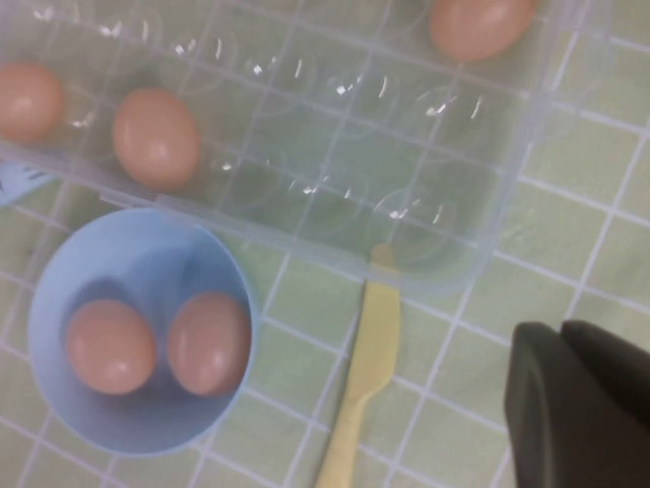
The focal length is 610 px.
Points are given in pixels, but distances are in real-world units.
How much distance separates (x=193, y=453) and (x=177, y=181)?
6.12 inches

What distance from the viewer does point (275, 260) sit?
13.84 inches

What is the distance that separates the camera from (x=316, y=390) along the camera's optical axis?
1.114 feet

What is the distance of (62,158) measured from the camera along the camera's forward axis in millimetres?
371

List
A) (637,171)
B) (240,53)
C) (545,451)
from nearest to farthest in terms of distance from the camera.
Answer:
(545,451) < (637,171) < (240,53)

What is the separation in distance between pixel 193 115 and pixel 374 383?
18.5 centimetres

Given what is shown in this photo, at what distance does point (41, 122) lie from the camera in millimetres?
353

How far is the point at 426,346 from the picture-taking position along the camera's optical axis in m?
0.328

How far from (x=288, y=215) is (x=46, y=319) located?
0.142 metres

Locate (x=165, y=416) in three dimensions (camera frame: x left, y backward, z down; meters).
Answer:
(0.081, -0.329, 0.088)

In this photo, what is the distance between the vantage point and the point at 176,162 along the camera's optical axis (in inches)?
12.56

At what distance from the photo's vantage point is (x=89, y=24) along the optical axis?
0.384 m

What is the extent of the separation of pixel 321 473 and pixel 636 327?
0.584ft

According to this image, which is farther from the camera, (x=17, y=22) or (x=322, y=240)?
(x=17, y=22)

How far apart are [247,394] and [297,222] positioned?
0.102m

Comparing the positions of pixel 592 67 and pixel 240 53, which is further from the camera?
pixel 240 53

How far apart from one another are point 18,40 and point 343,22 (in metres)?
0.206

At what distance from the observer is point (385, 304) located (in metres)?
0.333

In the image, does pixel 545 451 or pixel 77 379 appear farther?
pixel 77 379

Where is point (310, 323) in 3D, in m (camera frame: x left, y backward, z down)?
(0.004, -0.343, 0.041)

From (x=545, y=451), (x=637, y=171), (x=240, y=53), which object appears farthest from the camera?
(x=240, y=53)

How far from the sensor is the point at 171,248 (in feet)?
1.165

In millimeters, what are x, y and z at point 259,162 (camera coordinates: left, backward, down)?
(33, -349, -51)
